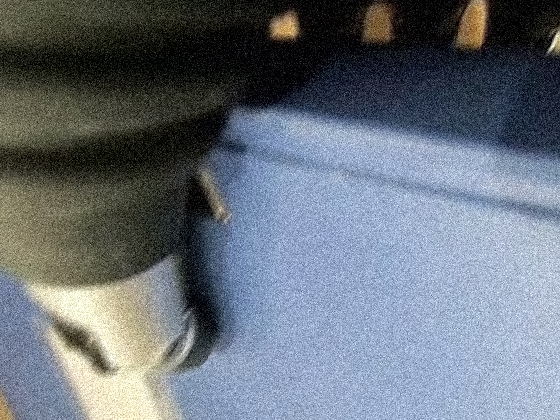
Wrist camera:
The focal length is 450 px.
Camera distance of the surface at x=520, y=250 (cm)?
6.5
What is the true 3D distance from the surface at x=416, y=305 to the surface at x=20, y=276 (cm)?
7.2
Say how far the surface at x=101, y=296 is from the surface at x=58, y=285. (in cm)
0.8
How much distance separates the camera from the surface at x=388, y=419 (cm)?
8.7
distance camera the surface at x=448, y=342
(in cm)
7.4
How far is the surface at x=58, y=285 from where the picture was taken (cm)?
8.6
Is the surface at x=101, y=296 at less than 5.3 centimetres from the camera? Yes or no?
No.
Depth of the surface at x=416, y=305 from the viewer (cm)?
7.5
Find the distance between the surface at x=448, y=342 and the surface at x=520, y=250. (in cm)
2.1
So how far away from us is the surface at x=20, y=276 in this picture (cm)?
8.9
